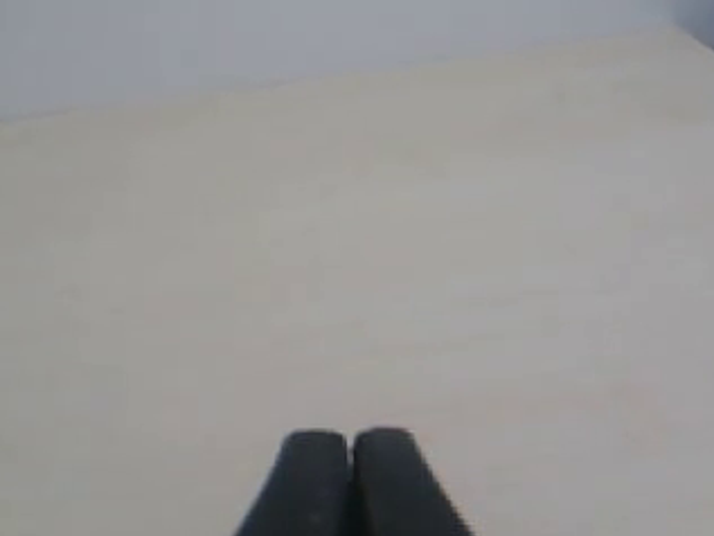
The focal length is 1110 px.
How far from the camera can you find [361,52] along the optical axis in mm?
686

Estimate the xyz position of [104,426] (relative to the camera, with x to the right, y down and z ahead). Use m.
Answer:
(-0.095, 0.060, 0.422)

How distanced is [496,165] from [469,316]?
5.40 inches

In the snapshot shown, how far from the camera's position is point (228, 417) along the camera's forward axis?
424 millimetres

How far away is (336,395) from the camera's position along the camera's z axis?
0.433 metres

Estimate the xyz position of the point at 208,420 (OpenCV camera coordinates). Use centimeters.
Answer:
(-5.6, 5.7, 42.3)

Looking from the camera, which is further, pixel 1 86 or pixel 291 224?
pixel 1 86

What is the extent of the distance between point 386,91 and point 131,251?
216mm

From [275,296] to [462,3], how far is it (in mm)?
283

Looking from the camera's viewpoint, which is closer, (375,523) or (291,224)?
(375,523)

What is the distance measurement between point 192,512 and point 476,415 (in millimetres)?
111

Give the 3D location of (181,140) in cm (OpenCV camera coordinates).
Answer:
(-9.9, -7.2, 62.0)

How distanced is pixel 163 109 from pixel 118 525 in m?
0.333

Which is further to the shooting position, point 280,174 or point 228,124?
point 228,124

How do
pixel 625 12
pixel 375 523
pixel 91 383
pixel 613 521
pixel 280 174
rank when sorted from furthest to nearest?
pixel 625 12 → pixel 280 174 → pixel 91 383 → pixel 613 521 → pixel 375 523

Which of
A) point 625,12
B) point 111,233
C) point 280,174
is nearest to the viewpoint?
point 111,233

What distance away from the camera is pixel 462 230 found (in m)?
0.531

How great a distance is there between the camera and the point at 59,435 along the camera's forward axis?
1.372 ft

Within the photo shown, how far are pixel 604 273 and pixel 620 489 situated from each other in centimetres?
13.3

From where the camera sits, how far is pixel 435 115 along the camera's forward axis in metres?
0.638

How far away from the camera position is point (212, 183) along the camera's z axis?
0.579 meters

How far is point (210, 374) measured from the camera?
446mm

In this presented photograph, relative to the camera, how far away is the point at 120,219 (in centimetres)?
55.1
